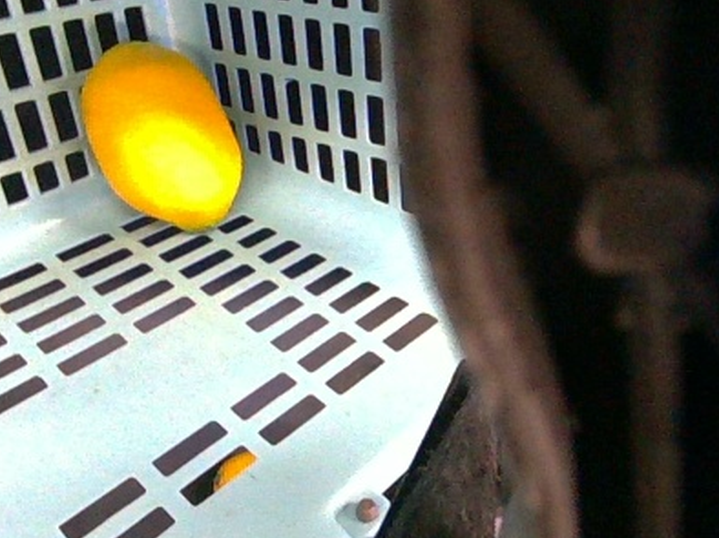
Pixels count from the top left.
Check the length of the longer yellow fruit near x=165, y=144. Answer in cm. A rough figure will do. Just the number. 9
How wide is the longer yellow fruit near x=165, y=144 from the gripper's point of view (cm)? A rough figure will do. Just the number. 6
How far into the scene is the basket, counting from the camera (cm)? A rough figure will do. Just the number. 26
